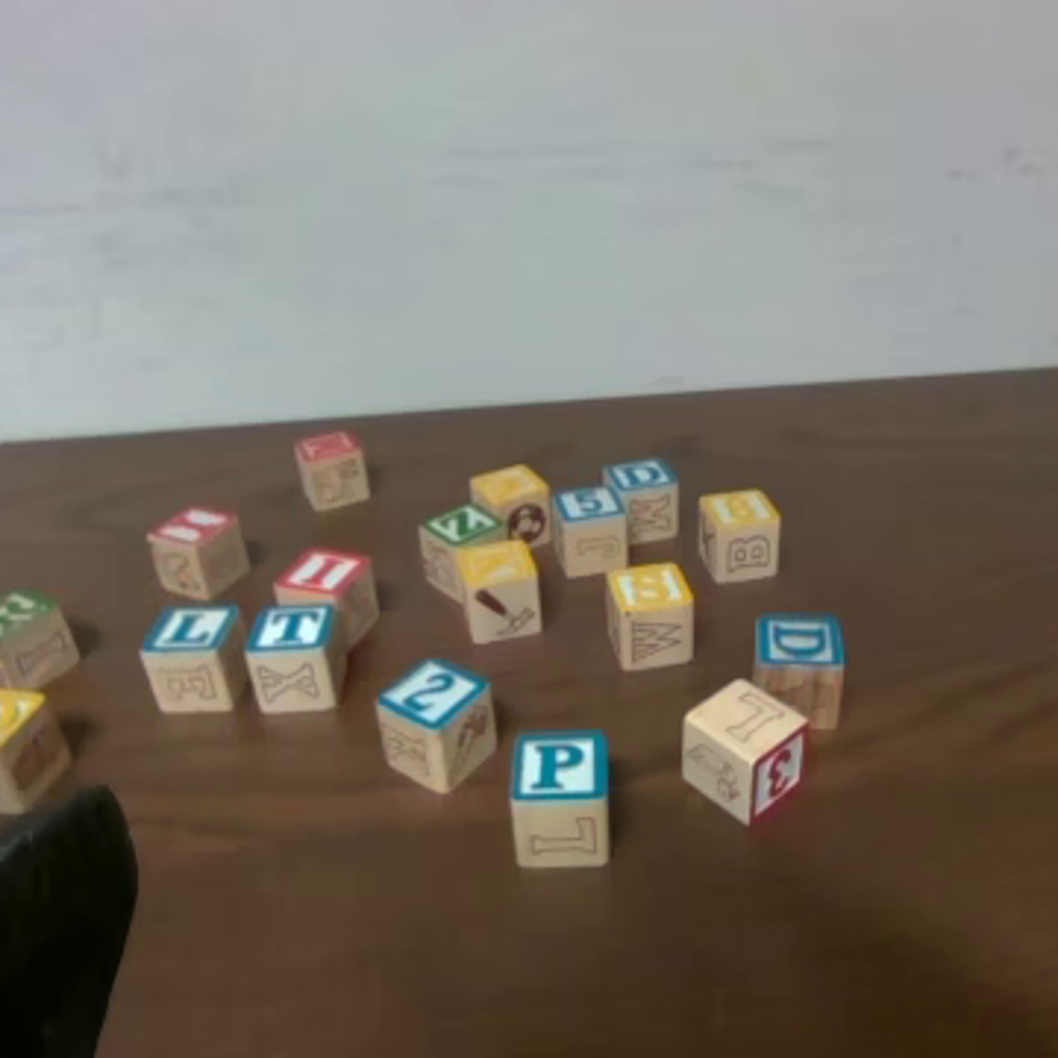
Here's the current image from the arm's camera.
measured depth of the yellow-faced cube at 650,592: 38.1 centimetres.
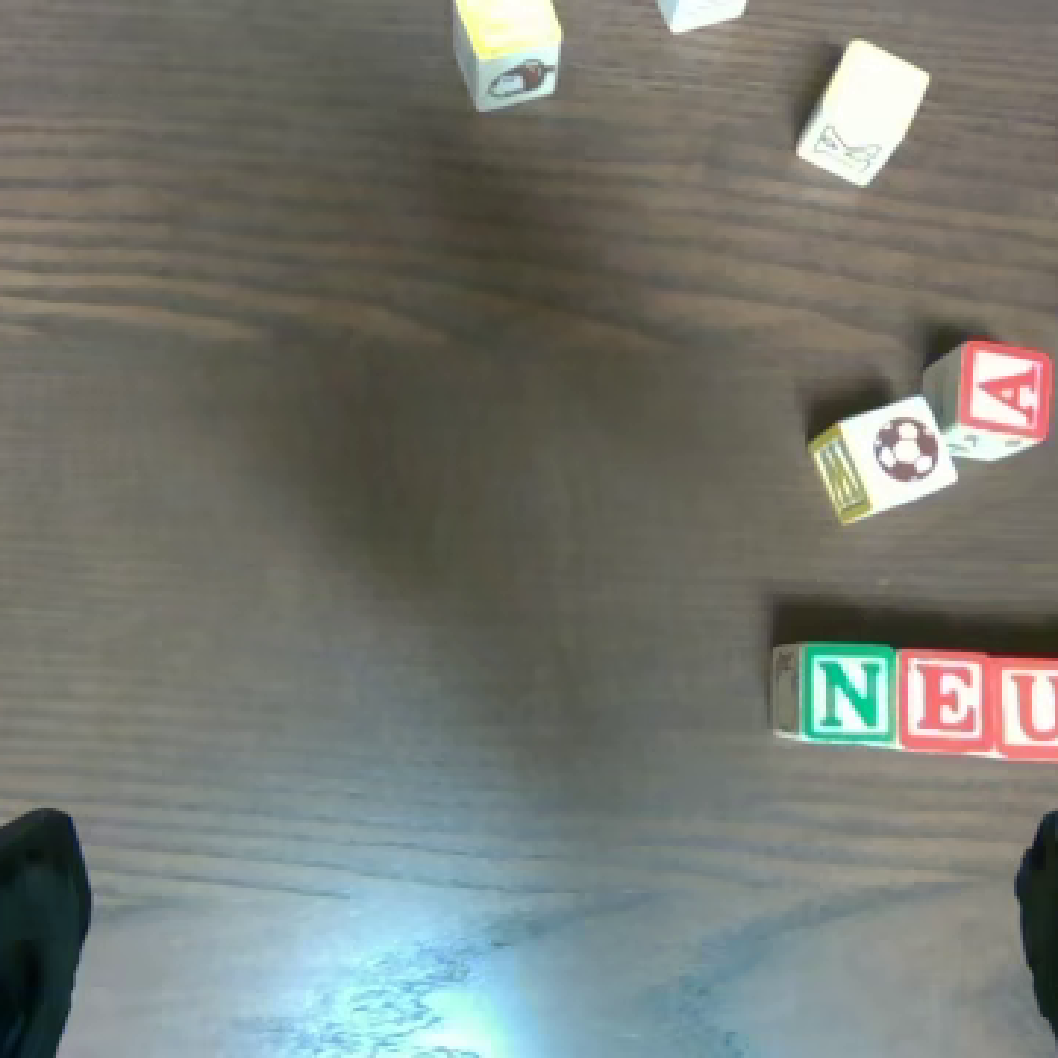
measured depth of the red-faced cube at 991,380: 30.5 centimetres.
